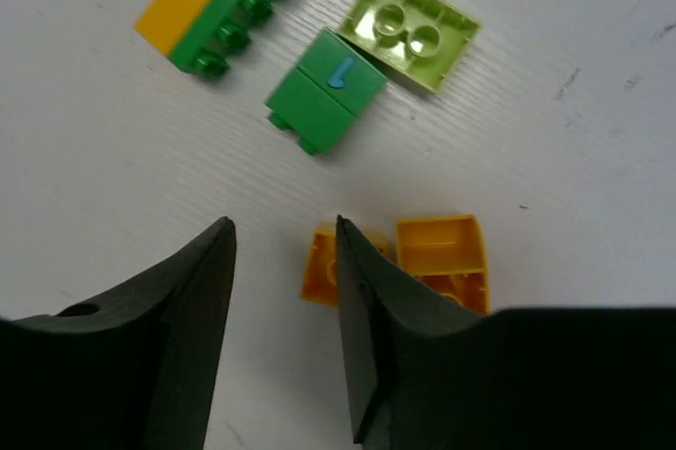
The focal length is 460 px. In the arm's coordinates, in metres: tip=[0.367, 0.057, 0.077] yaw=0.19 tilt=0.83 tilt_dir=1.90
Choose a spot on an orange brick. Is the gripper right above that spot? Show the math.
Orange brick: pixel (321, 266)
Where the gripper would land: (312, 203)
Gap right in the image ≈ 0.006 m
Gap up in the image ≈ -0.026 m
Image right, in the arm's axes = (cos(yaw), sin(yaw)) = (cos(0.19), sin(0.19)) = (0.982, 0.189)
Image up, in the arm's axes = (-sin(yaw), cos(yaw)) = (-0.189, 0.982)
Move = gap right * image right + gap up * image up = 0.006 * (0.982, 0.189) + (-0.026) * (-0.189, 0.982) = (0.011, -0.024) m
New position = tip + move = (0.367, 0.057) + (0.011, -0.024) = (0.378, 0.033) m
Distance to move = sqrt(0.011^2 + (-0.024)^2) = 0.026 m
Lined up (within 0.02 m)? 0.026 >= 0.02, so no
